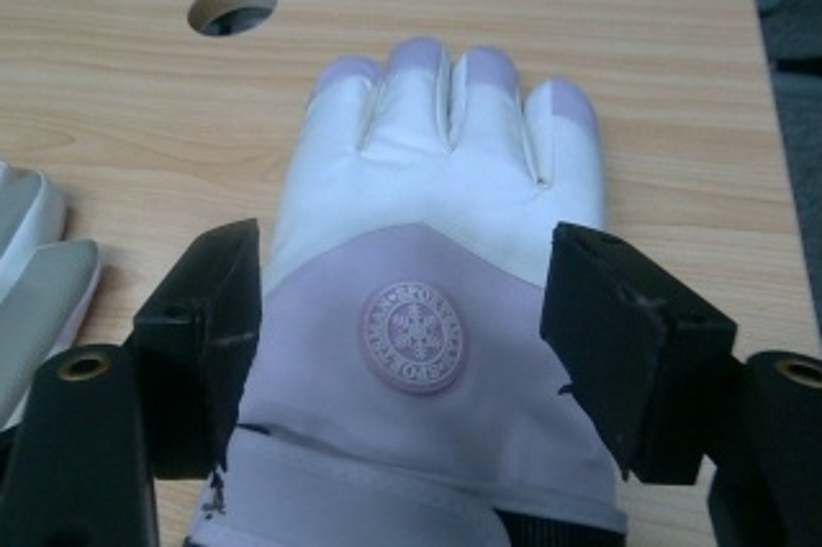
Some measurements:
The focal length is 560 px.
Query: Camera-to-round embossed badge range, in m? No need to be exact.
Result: 0.14
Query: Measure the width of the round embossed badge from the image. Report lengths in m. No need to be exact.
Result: 0.03
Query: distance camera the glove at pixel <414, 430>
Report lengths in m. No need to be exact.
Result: 0.13
